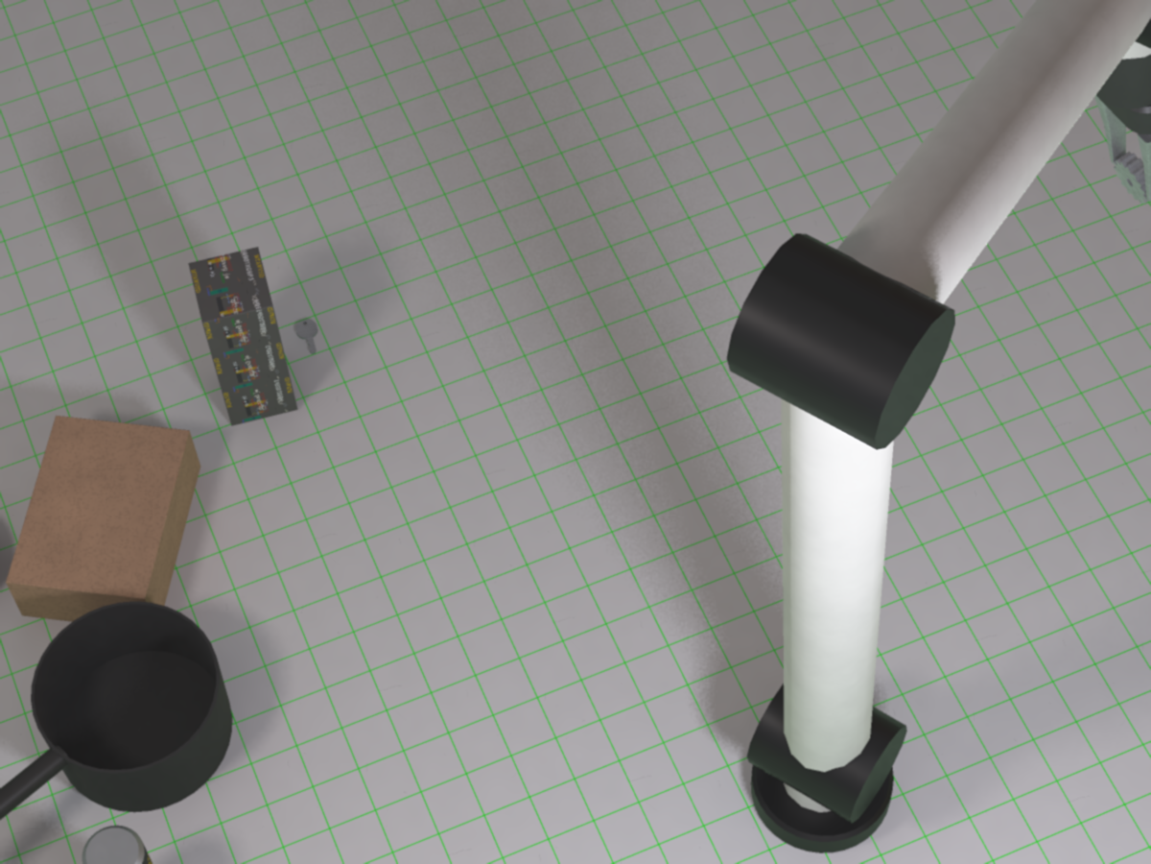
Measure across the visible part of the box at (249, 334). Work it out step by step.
True size ≈ 6.7 cm
Endpoints: (208, 345), (277, 328)
Apparent size = √((277 − 208)² + (345 − 328)²) = 71 px
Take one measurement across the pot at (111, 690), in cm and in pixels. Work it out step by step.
True size ≈ 18.7 cm
Endpoints: (106, 605), (118, 810)
Apparent size = √((118 − 106)² + (810 − 605)²) = 205 px
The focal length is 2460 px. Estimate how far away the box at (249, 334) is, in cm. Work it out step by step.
Distance = focal length × true size ÷ apparent size = 2460 × 6.7 ÷ 71 = 232.1 cm
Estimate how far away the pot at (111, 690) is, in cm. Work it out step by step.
Distance = focal length × true size ÷ apparent size = 2460 × 18.7 ÷ 205 = 224.4 cm
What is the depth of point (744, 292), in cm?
252.6
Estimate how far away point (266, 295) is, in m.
2.316
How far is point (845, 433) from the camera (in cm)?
150.4
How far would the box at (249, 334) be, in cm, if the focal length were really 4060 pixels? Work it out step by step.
Distance = focal length × true size ÷ apparent size = 4060 × 6.7 ÷ 71 = 383.1 cm
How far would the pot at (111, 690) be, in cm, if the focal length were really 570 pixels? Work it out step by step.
Distance = focal length × true size ÷ apparent size = 570 × 18.7 ÷ 205 = 52.0 cm
